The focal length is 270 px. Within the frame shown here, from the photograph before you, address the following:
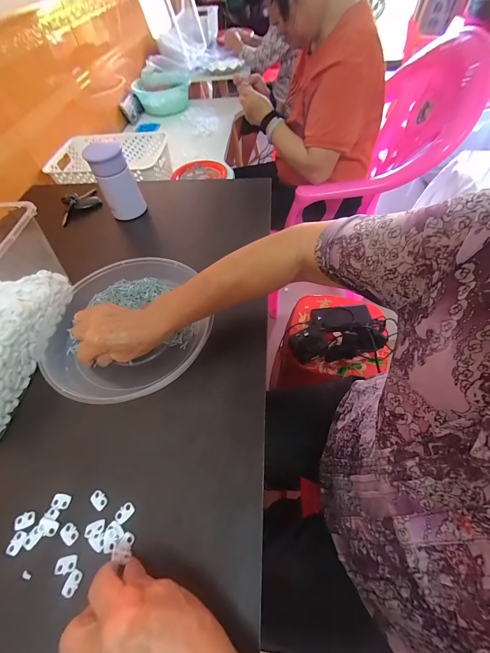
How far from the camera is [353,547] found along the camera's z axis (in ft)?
1.052

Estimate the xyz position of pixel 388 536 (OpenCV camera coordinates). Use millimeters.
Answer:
(143, 210, 271)

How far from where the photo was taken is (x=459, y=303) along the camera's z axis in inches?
7.29

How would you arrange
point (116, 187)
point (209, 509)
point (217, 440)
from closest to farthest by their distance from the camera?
point (209, 509)
point (217, 440)
point (116, 187)

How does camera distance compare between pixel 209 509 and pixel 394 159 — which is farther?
pixel 394 159

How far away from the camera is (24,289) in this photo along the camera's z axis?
1.315ft

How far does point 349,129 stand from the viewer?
988 mm

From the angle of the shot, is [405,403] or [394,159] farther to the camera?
[394,159]

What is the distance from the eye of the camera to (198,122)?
1113 millimetres

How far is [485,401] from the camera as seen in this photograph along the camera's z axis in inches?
7.31

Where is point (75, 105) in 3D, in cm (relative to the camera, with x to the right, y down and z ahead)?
(-70.9, -92.2, 113.2)

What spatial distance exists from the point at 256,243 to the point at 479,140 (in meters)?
1.950

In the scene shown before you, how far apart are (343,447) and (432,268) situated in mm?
257

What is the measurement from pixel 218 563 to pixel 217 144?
1.220 m

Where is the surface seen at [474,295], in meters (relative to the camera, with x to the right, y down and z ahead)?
(0.148, -0.020, 0.176)

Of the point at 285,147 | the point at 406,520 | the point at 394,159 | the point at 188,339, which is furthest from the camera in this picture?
the point at 394,159

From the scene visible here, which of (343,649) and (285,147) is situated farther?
(285,147)

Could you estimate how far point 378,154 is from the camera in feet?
3.462

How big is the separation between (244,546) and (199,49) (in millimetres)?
2124

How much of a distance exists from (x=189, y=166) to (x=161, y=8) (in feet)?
4.132

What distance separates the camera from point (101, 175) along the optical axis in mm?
507

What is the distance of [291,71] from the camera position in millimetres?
1469

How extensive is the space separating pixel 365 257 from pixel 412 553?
261 mm
